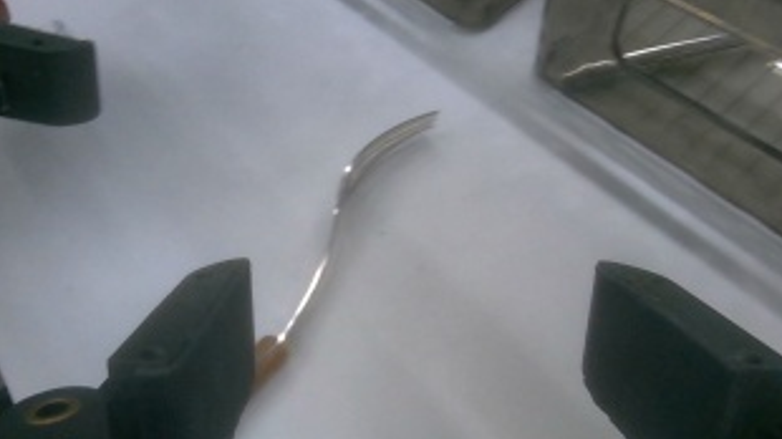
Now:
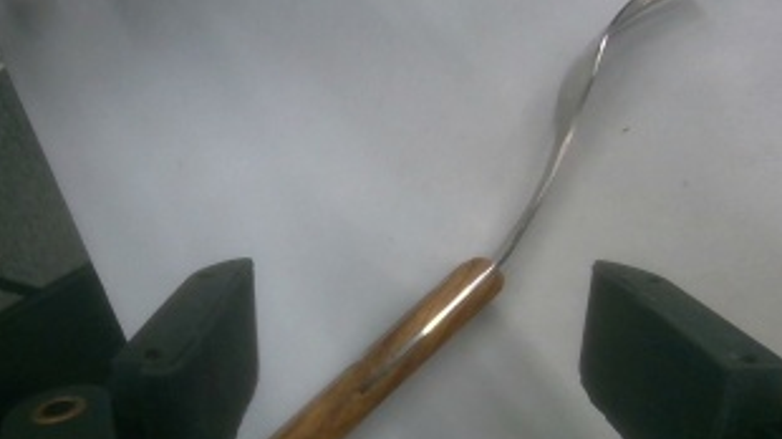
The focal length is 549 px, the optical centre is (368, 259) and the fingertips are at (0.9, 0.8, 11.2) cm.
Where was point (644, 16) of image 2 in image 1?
[393, 153]
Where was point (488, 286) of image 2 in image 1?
[272, 358]
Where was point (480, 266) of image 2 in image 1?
[269, 342]
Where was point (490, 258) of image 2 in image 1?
[278, 335]
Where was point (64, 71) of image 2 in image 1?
out of view
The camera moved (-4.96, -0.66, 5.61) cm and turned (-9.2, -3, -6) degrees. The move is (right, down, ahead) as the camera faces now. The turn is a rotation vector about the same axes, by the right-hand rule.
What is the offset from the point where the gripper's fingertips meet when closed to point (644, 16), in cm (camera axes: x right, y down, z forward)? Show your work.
In image 1: (393, 153)
Lens distortion: small
With the camera's turn undone = (393, 153) rotated by (9.2, 3, 6) degrees = (440, 62)
Shift in x = 440 - 644 = -204 px
Pixels from centre = 440 - 368 = 72 px
Depth = (focal length × move right - pixels from centre × move ahead) / shift = (549 × (-4.96) - 72 × 5.61) / (-204) = (-2723.04 - 403.92) / (-204) = -3126.96 / (-204) = 15.3 cm
Right of the camera = (x - centre x) × depth / focal length = (644 - 368) × 15.3 / 549 = 7.7 cm
Down from the camera = (y - centre y) × depth / focal length = (16 - 259) × 15.3 / 549 = -6.8 cm
Offset = (right, down, depth) - fingertips = (7.7, -6.8, 15.3) - (0.9, 0.8, 11.2) = (6.8, -7.6, 4.1) cm
Between the fingers? no
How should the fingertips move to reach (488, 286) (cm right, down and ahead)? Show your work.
In image 1: (272, 358)
Lens distortion: small
With the camera's turn undone = (272, 358) rotated by (9.2, 3, 6) degrees = (298, 260)
Shift in x = 298 - 488 = -190 px
Pixels from centre = 298 - 368 = -70 px
Depth = (focal length × move right - pixels from centre × move ahead) / shift = (549 × (-4.96) - (-70) × 5.61) / (-190) = (-2723.04 - (-392.7)) / (-190) = -2330.34 / (-190) = 12.3 cm
Right of the camera = (x - centre x) × depth / focal length = (488 - 368) × 12.3 / 549 = 2.7 cm
Down from the camera = (y - centre y) × depth / focal length = (286 - 259) × 12.3 / 549 = 0.6 cm
Offset = (right, down, depth) - fingertips = (2.7, 0.6, 12.3) - (0.9, 0.8, 11.2) = (1.8, -0.2, 1.1) cm
Between the fingers? maybe
